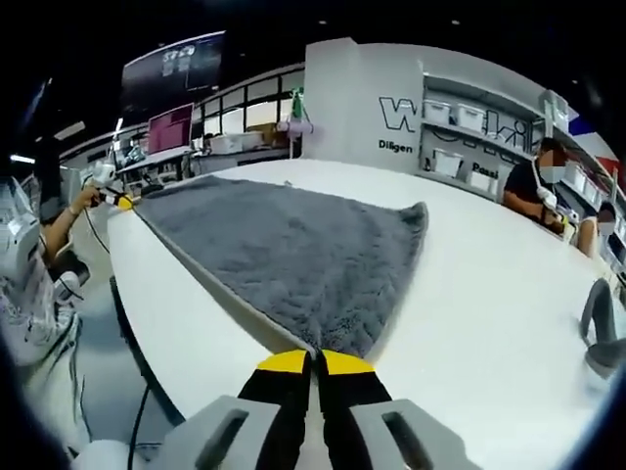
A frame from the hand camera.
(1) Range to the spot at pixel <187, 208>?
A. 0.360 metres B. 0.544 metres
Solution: A
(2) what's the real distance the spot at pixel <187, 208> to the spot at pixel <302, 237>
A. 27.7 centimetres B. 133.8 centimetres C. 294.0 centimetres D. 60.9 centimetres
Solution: A
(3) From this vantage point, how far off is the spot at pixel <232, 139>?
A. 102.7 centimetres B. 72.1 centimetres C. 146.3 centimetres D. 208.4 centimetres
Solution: D
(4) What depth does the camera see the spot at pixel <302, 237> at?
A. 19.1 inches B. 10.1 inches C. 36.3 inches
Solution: B
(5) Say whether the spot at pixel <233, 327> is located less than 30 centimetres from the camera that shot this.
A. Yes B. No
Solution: A
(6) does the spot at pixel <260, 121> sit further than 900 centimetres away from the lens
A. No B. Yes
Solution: A
